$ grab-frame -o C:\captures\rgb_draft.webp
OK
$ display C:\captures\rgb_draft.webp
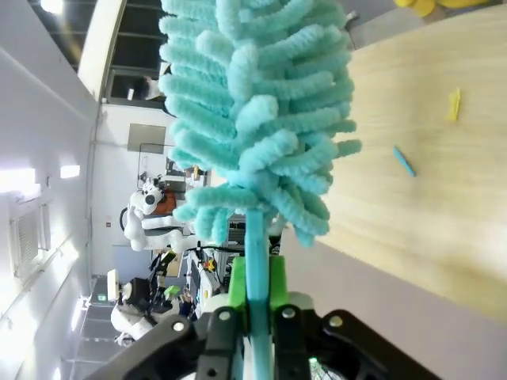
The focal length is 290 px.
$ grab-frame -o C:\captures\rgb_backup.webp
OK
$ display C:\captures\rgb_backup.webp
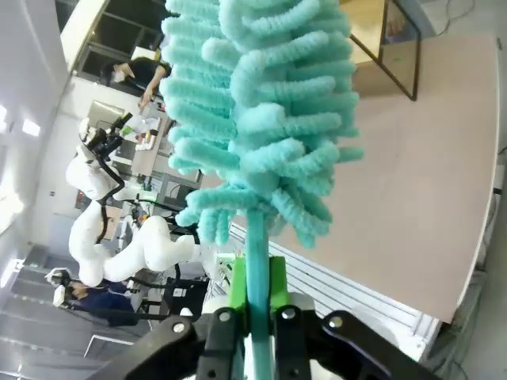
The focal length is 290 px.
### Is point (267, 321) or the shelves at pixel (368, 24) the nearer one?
Point (267, 321) is in front.

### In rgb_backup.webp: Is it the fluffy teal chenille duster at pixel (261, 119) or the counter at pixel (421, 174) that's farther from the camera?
The counter, I'd say.

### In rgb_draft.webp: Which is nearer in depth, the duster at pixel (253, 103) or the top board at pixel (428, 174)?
The nearer one is the duster.

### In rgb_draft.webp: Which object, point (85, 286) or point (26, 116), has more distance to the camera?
The farther one is point (85, 286).

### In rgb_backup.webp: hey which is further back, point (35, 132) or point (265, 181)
Probably point (35, 132).

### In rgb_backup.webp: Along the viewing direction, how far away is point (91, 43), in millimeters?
Somewhere near 5233 mm.

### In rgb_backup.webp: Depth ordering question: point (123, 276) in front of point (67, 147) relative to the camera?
Yes

